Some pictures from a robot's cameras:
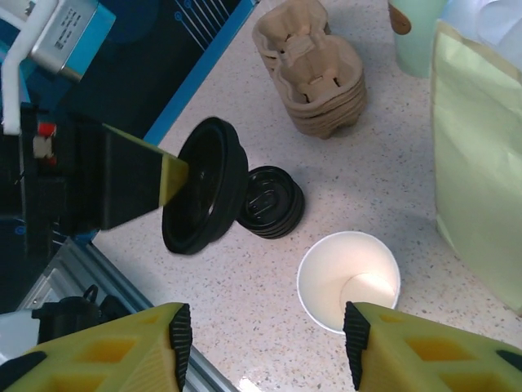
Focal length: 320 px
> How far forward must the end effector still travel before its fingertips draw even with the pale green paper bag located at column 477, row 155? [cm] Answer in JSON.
{"value_cm": 10.0}
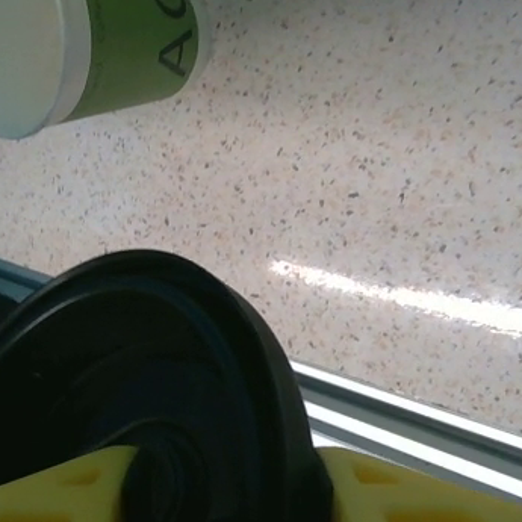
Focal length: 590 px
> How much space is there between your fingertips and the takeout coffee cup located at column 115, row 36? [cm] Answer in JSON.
{"value_cm": 20.2}
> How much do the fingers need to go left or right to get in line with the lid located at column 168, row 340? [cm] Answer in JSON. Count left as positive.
{"left_cm": 1.1}
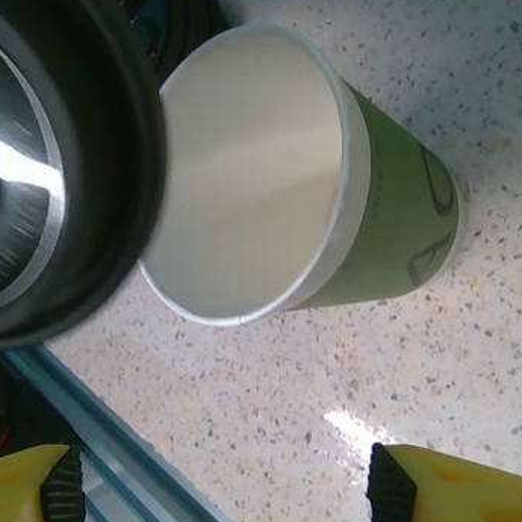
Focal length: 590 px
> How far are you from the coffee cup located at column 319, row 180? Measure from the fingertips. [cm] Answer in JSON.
{"value_cm": 18.7}
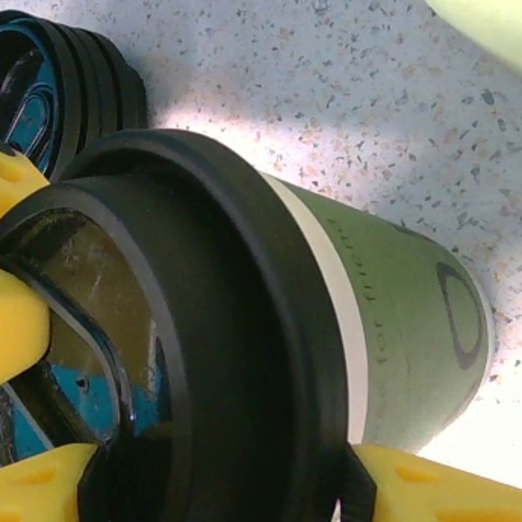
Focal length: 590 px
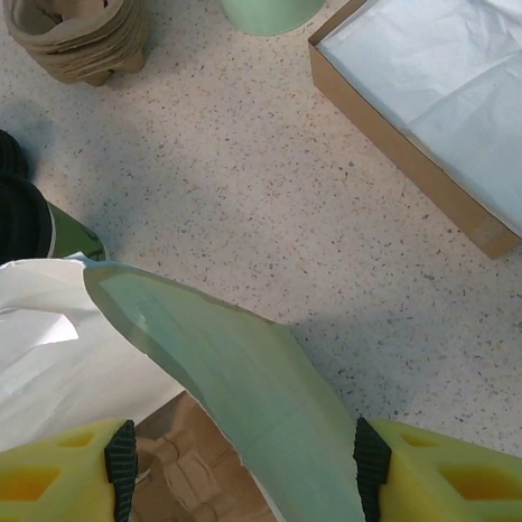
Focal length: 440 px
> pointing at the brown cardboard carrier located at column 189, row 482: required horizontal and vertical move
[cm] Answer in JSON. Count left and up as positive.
{"left_cm": 3.4, "up_cm": -19.4}
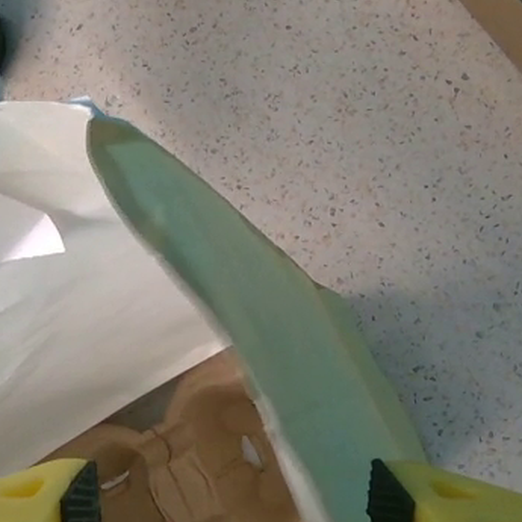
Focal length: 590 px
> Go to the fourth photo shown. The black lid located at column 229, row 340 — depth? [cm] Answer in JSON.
{"value_cm": 8.1}
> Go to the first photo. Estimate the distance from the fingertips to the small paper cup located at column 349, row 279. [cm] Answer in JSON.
{"value_cm": 30.1}
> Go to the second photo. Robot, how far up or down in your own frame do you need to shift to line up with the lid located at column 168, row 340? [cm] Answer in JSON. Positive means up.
{"up_cm": 0.4}
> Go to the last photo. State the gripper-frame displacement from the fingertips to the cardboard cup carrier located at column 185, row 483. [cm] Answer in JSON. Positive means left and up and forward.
{"left_cm": 1.8, "up_cm": -17.2, "forward_cm": 15.6}
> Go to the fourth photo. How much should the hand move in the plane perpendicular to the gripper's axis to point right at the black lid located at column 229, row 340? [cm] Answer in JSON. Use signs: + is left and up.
{"left_cm": 0.0, "up_cm": 2.6}
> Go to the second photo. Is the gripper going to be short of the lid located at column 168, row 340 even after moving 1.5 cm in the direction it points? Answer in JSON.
{"value": true}
